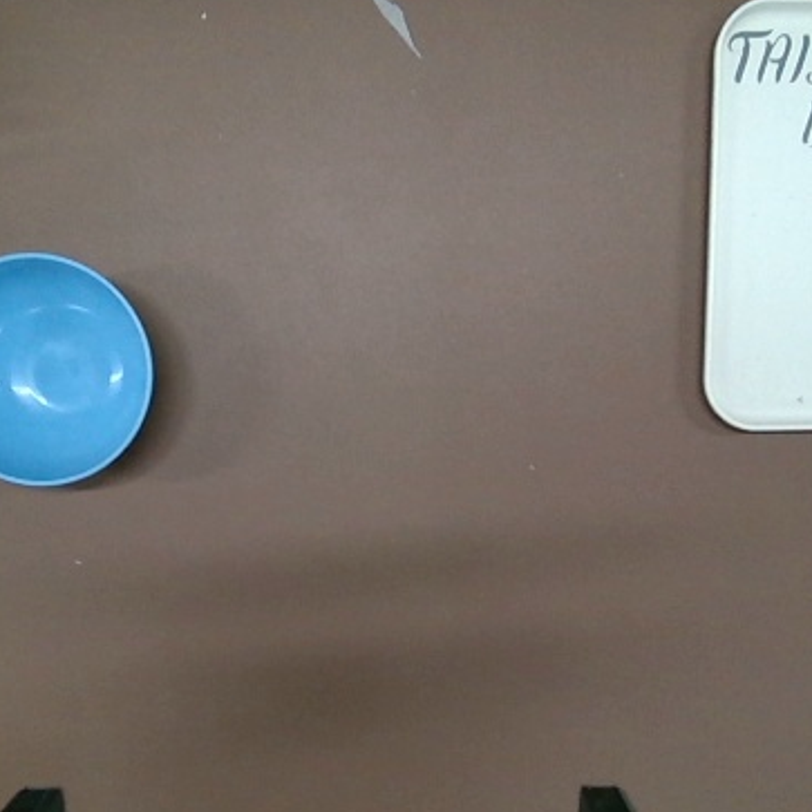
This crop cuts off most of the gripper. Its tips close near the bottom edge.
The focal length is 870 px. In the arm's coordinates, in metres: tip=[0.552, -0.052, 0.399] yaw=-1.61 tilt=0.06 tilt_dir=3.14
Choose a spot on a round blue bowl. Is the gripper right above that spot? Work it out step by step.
Round blue bowl: at (39, 367)
Spot straight below the gripper: (363, 480)
Error right in the image: about -0.200 m
Error up in the image: about 0.075 m
Image right, in the arm's axes = (cos(yaw), sin(yaw)) = (cos(-1.61), sin(-1.61)) = (-0.039, -0.999)
Image up, in the arm's axes = (-sin(yaw), cos(yaw)) = (0.999, -0.039)
Move = error right * image right + error up * image up = -0.200 * (-0.039, -0.999) + 0.075 * (0.999, -0.039) = (0.083, 0.197) m
Goal = tip + move = (0.552, -0.052) + (0.083, 0.197) = (0.635, 0.145) m
Length of the move = sqrt(0.083^2 + 0.197^2) = 0.214 m
Lined up (within 0.02 m)? 0.214 >= 0.02, so no
